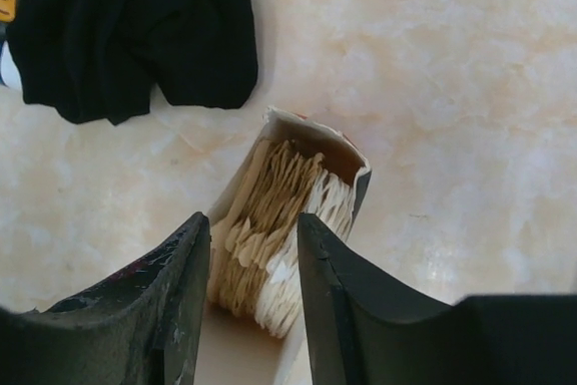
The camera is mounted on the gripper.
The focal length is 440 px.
<question>Forward gap along the gripper's axis between gripper tips and the black cloth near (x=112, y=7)?</question>
<answer>Looks like 173 mm.</answer>
<question>How far is the coffee filters in front of your fingers, counting only the direction they point?</question>
<answer>Approx. 32 mm.</answer>
<question>Which way should I jog the tool to line it up with the black cloth, left or right?</question>
<answer>The answer is left.</answer>
<question>does the gripper's pointing line pass within 30 mm of the coffee filters</question>
<answer>no</answer>
